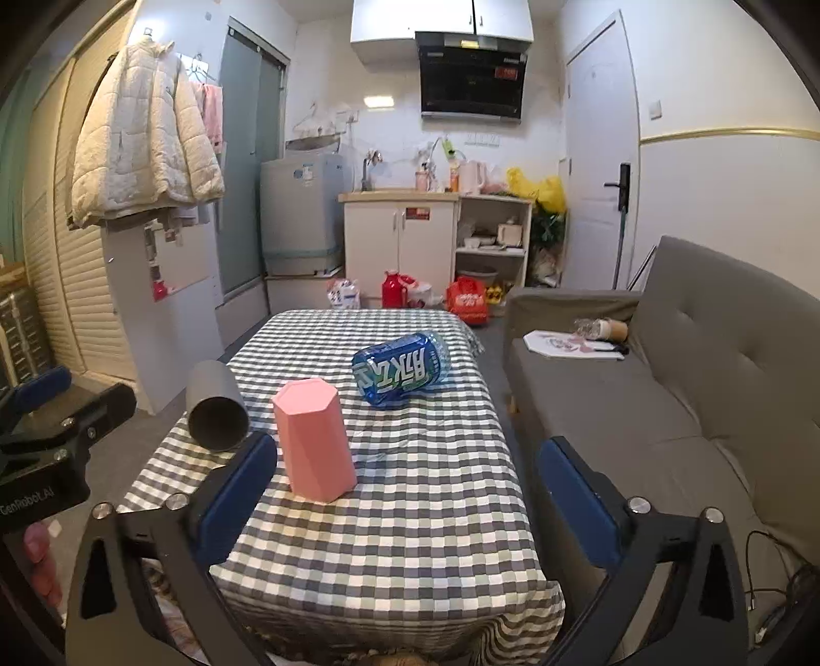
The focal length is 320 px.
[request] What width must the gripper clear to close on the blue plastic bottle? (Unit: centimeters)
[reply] Approximately 6.8 cm.
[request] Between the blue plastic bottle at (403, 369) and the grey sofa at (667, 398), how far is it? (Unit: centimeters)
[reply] Somewhere around 84.1 cm.
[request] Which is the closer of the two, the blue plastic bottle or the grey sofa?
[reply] The blue plastic bottle sits closer.
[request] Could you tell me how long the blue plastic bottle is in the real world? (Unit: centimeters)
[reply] I'd guess 12.3 cm.
